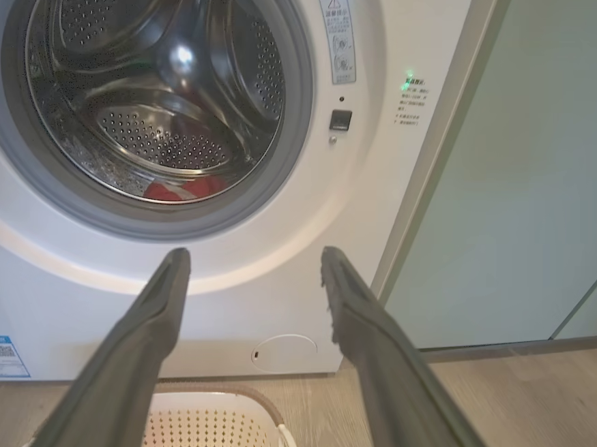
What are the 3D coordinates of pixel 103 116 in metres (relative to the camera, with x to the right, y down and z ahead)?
(-0.219, -0.121, 0.355)

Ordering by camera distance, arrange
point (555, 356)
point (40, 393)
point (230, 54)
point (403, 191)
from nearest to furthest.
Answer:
point (230, 54) → point (403, 191) → point (40, 393) → point (555, 356)

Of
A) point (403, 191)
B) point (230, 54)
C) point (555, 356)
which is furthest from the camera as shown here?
point (555, 356)

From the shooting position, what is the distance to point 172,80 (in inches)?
13.41

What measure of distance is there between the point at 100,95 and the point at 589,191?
2.142 ft

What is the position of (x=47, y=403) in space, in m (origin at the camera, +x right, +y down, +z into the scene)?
(-0.426, 0.309, 0.528)

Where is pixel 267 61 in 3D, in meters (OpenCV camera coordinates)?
(-0.031, -0.161, 0.330)

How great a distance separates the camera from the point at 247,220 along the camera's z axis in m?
0.435

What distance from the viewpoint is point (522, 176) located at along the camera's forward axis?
45.8cm

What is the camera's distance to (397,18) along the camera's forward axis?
0.310 meters

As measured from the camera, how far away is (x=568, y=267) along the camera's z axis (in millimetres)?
600

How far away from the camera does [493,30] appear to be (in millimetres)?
341

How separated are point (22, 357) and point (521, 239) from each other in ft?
2.591

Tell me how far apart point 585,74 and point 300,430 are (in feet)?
2.066

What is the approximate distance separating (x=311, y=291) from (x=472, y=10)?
1.243 ft

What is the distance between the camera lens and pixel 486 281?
57.0 cm

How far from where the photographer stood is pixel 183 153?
1.273 feet

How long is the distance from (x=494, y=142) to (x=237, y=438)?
525 mm

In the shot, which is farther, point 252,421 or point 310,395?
point 310,395

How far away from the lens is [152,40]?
0.315m

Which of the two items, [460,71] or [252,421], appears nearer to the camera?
[460,71]

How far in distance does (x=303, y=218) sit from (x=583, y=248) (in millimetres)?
478
